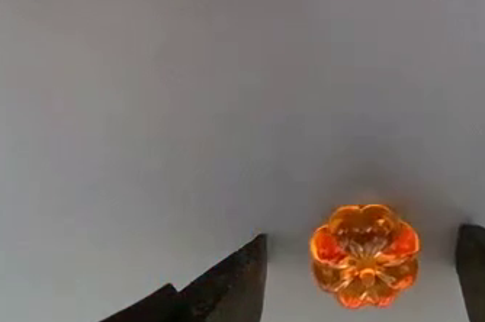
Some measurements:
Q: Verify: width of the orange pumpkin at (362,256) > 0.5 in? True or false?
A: true
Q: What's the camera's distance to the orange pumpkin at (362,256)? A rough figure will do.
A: Somewhere near 4 in.
